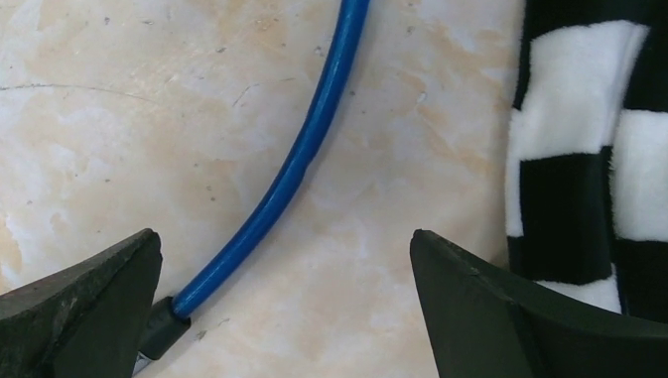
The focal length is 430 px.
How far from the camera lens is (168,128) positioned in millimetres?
192

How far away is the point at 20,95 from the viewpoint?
180mm

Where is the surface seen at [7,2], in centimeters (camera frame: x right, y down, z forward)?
(-14.0, -8.0, 16.9)

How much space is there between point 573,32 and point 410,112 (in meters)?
0.070

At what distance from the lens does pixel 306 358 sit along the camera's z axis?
23.3 cm

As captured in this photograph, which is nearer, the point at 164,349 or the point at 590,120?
the point at 590,120

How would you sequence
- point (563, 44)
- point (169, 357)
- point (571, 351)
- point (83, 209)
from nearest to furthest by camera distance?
point (571, 351)
point (563, 44)
point (83, 209)
point (169, 357)

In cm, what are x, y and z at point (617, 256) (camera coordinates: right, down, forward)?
(12.6, 3.0, 20.1)

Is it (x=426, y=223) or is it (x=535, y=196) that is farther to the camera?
(x=426, y=223)

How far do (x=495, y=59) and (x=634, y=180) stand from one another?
8.1 centimetres

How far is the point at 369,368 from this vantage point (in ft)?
0.784

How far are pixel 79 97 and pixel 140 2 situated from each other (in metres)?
0.051

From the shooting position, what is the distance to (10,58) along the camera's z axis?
175 millimetres

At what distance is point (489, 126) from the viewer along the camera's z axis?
208mm

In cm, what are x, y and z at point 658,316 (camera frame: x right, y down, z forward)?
(14.2, 5.6, 19.9)

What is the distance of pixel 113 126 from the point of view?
0.188m

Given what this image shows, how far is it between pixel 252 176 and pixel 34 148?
10.2cm

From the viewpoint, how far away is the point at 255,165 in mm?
201

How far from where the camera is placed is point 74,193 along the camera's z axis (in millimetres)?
195

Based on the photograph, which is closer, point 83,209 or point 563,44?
point 563,44

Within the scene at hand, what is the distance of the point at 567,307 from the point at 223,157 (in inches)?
6.01

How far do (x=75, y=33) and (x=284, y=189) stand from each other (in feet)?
0.376

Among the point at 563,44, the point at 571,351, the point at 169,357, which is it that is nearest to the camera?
the point at 571,351
